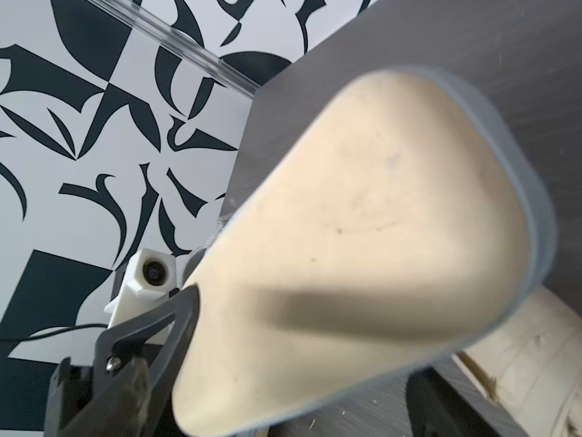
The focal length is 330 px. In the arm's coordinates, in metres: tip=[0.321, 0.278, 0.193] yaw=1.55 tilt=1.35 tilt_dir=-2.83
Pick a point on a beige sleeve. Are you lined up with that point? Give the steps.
Beige sleeve: pixel (574, 391)
Spot straight below the gripper: (527, 422)
Offset right in the image ≈ 0.026 m
Offset up in the image ≈ 0.008 m
Image right, in the arm's axes = (cos(yaw), sin(yaw)) = (cos(1.55), sin(1.55)) = (0.021, 1.000)
Image up, in the arm's axes = (-sin(yaw), cos(yaw)) = (-1.000, 0.021)
Move = offset right · image right + offset up · image up = 0.026 · (0.021, 1.000) + 0.008 · (-1.000, 0.021) = (-0.007, 0.026) m
Goal = tip + move = (0.321, 0.278) + (-0.007, 0.026) = (0.314, 0.304) m
Length of the move = √((-0.007)² + 0.026²) = 0.027 m
Lined up (within 0.02 m)? 0.027 ≥ 0.02, so no
